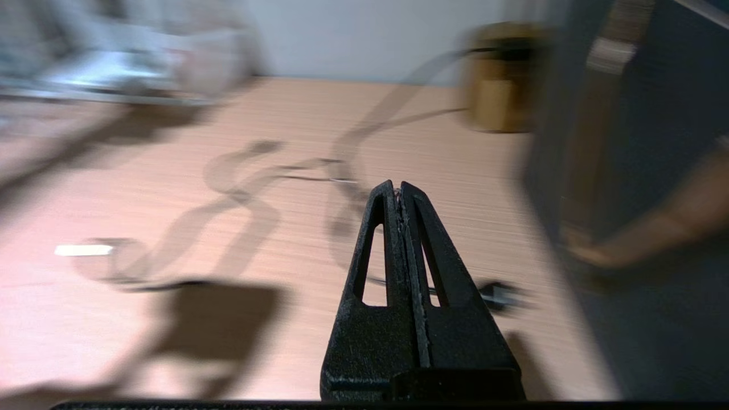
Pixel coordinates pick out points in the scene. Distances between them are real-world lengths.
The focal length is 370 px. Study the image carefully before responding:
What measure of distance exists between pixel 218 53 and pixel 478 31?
0.404 meters

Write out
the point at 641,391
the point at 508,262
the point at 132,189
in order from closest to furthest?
the point at 641,391 → the point at 508,262 → the point at 132,189

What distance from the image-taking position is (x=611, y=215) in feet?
0.831

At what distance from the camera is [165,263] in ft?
1.322

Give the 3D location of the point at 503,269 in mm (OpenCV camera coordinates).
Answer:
(137, 60, 358)

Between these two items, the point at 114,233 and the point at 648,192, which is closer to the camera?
the point at 648,192

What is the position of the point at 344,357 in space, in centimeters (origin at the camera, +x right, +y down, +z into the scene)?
(-0.4, 2.8, 6.9)

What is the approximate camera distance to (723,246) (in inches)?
7.11

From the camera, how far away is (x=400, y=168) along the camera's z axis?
471 millimetres

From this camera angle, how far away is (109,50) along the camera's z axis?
711 mm

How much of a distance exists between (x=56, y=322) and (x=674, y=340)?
0.519m

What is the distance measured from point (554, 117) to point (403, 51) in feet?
1.097

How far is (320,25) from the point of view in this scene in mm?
585

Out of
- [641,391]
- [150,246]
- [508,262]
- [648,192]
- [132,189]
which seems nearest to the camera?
[648,192]

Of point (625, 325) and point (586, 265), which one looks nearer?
point (625, 325)

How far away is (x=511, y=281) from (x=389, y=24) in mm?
420

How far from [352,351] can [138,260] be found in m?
0.423

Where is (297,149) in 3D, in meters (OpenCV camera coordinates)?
(-0.094, -0.083, 0.518)

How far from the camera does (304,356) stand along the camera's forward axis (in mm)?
321

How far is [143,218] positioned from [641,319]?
0.508m

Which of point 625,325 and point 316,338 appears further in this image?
point 316,338

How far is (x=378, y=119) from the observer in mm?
549

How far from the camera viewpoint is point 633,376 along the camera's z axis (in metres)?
0.261
